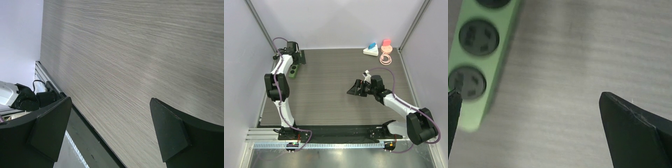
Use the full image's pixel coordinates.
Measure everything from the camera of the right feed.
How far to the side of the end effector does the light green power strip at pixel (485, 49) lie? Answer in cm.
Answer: About 4.4 cm to the left, I think.
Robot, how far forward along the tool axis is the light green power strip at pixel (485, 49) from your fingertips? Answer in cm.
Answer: About 6.8 cm along the axis.
